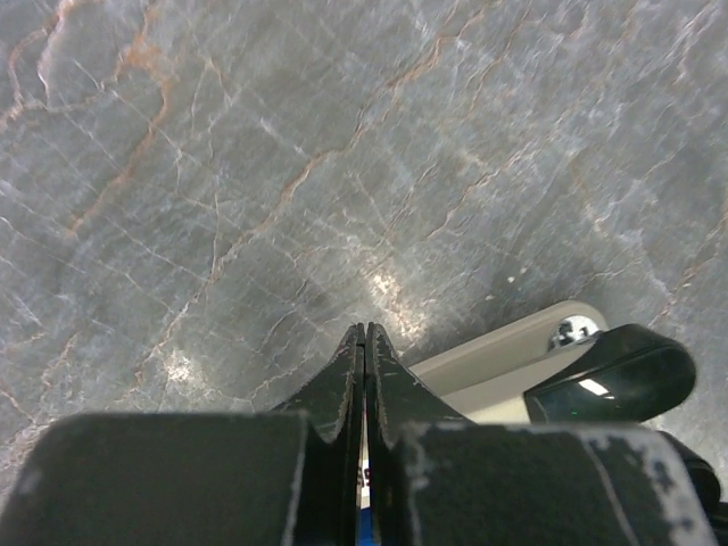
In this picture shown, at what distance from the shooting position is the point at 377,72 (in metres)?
0.180

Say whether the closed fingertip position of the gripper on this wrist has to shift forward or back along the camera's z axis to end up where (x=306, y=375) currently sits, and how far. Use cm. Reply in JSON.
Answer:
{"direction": "forward", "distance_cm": 3.5}

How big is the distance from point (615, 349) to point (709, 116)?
154 millimetres

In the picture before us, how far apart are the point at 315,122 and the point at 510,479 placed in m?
0.167

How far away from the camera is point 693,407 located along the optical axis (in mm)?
237

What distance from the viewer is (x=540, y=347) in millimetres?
183

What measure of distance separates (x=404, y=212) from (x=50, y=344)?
0.143 metres

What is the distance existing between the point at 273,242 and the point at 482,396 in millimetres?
98

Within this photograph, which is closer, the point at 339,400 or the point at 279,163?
the point at 339,400

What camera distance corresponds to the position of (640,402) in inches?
5.98

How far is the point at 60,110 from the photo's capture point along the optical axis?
155 millimetres

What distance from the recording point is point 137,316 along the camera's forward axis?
167mm

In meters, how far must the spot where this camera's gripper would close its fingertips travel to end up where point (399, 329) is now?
0.046

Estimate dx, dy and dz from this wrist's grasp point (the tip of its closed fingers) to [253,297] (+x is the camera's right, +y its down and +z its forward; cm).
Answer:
(-4.5, -1.0, 2.7)

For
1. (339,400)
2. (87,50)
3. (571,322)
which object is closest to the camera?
(339,400)

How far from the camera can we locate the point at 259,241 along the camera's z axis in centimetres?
17.5

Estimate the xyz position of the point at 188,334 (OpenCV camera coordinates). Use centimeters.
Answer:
(-7.1, 2.3, 17.2)

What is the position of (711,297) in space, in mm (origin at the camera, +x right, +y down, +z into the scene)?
(180, 12, 233)

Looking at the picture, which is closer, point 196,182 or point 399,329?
point 196,182

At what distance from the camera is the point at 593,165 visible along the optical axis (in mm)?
209

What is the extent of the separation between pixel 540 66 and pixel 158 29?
0.158 metres

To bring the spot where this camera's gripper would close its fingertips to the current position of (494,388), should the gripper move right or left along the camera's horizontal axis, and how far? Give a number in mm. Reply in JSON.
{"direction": "right", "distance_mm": 46}

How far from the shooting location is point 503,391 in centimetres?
15.6

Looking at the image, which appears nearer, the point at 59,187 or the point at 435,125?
the point at 59,187

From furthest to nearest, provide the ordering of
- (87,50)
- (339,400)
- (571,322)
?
(571,322) → (87,50) → (339,400)

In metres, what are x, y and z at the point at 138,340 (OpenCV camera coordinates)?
(-0.088, 0.025, 0.167)

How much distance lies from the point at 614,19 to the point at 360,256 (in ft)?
0.535
